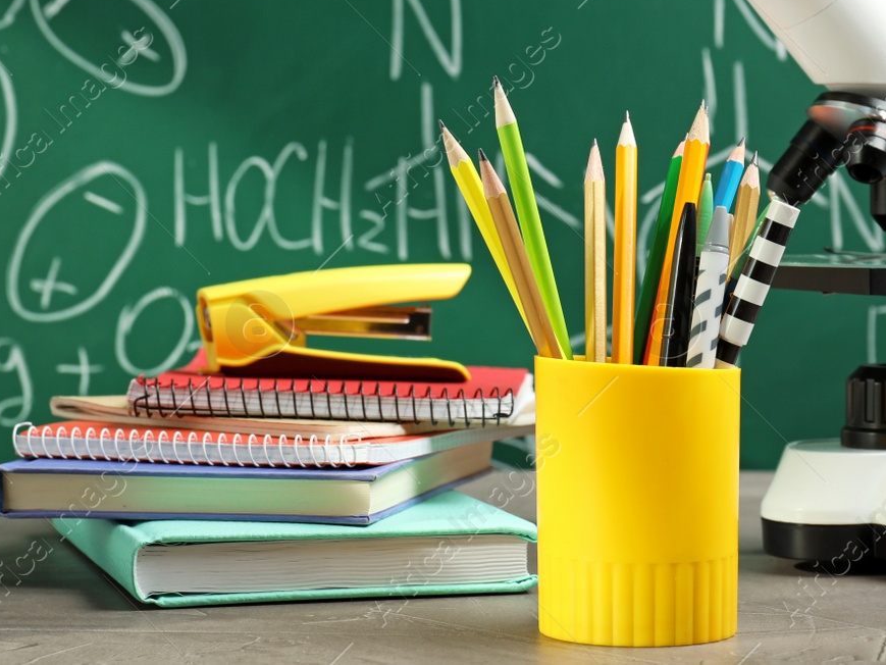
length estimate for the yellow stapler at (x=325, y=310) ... 11.7 cm.
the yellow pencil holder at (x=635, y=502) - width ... 7.1 cm.
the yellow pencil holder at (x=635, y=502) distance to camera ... 79.7 cm.
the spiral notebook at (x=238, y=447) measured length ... 21.2 cm.
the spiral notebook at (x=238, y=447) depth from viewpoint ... 89.2 cm.
